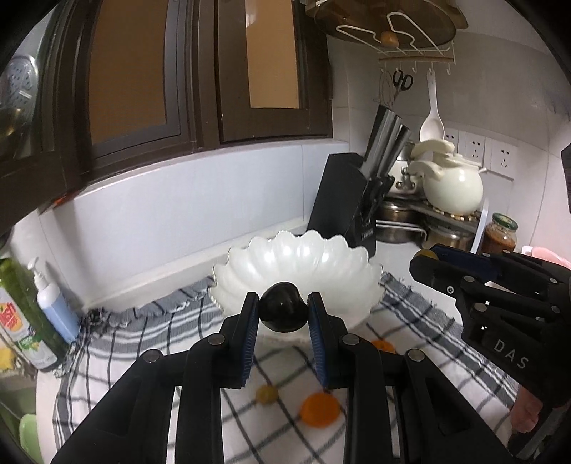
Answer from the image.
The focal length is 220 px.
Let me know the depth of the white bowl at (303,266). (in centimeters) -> Depth: 45.4 centimeters.
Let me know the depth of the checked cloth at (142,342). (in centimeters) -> Depth: 29.4 centimeters.
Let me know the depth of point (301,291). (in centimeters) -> Depth: 40.2 centimeters.
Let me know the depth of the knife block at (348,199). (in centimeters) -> Depth: 41.2 centimeters.
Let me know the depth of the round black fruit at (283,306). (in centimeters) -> Depth: 11.6 centimeters.
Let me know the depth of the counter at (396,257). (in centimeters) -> Depth: 48.7 centimeters.
